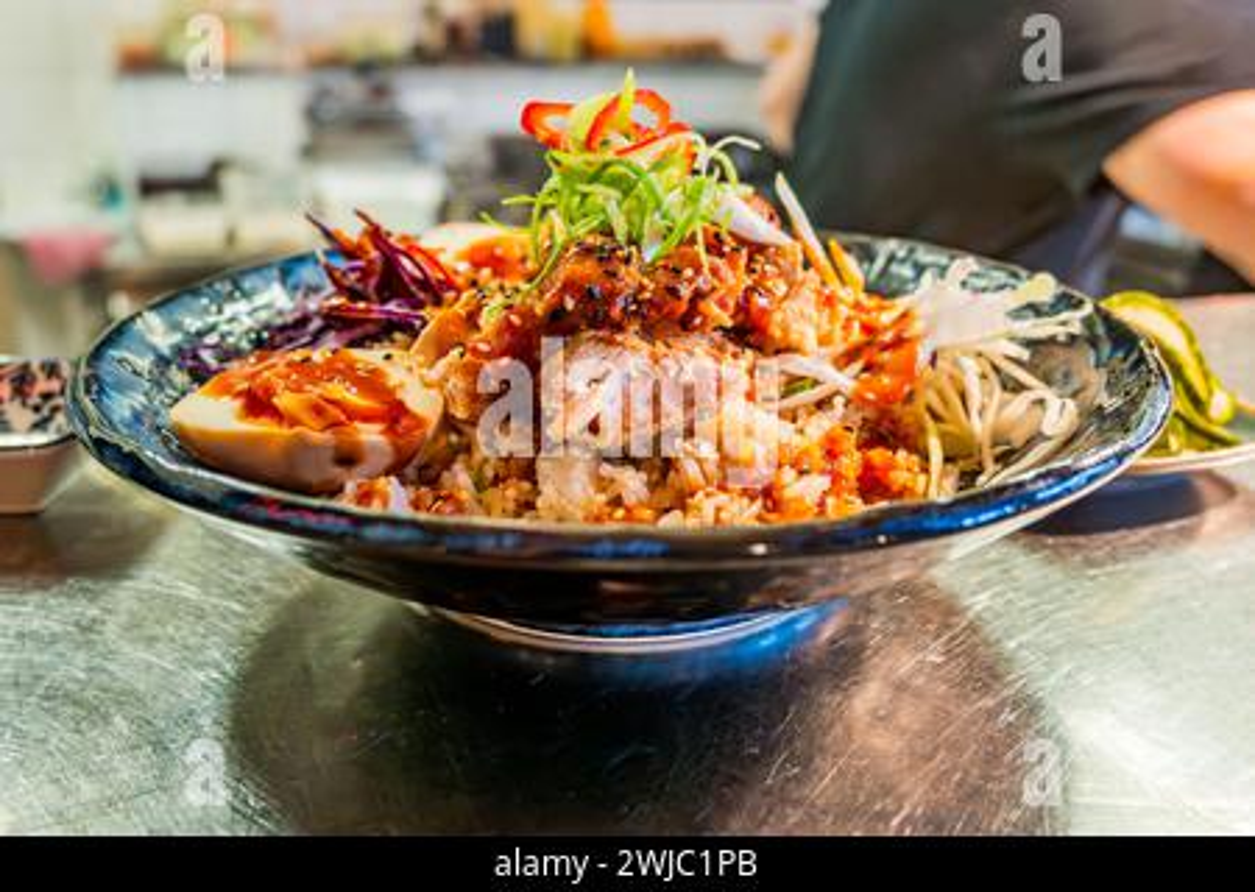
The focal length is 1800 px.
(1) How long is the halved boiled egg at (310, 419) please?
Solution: approximately 0.058m
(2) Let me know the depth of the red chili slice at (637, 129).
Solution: approximately 0.424m
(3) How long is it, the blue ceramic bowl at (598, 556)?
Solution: approximately 0.191m
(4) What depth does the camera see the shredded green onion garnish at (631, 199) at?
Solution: approximately 0.411m
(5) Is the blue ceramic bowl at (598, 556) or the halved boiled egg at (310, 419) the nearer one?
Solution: the blue ceramic bowl
